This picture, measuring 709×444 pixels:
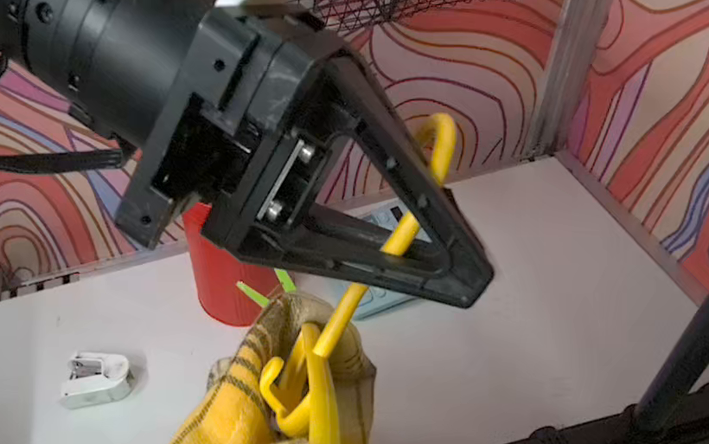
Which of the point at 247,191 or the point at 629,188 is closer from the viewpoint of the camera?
the point at 247,191

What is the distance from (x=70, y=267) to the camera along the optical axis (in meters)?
0.691

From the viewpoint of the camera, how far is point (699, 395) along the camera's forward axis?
0.529 meters

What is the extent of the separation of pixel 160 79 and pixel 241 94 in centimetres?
3.7

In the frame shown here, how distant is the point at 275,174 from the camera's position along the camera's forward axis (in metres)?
0.174

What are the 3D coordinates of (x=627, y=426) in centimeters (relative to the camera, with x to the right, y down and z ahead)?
(22.0, 15.7, 50.1)

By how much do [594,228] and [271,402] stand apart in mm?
580

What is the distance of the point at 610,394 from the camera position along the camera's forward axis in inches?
21.81

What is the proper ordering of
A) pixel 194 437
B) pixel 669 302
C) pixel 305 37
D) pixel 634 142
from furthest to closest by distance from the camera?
1. pixel 634 142
2. pixel 669 302
3. pixel 194 437
4. pixel 305 37

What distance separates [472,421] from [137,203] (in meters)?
0.439

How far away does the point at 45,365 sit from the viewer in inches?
21.40

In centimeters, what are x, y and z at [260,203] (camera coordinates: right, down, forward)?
(-3.0, -0.5, 17.8)

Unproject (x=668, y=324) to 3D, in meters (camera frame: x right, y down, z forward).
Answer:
(0.307, 0.095, 0.612)

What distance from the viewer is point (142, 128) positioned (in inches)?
7.21

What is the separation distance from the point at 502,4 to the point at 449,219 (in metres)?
0.569

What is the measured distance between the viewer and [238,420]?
0.202m

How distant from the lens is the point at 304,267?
188 mm

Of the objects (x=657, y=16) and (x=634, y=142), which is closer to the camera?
(x=657, y=16)

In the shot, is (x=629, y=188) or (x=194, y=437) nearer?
(x=194, y=437)

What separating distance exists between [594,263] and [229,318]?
0.401 m

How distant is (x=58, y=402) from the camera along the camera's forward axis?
1.694 feet

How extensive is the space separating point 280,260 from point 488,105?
25.08 inches

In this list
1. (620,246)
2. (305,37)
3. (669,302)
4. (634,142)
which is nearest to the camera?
(305,37)
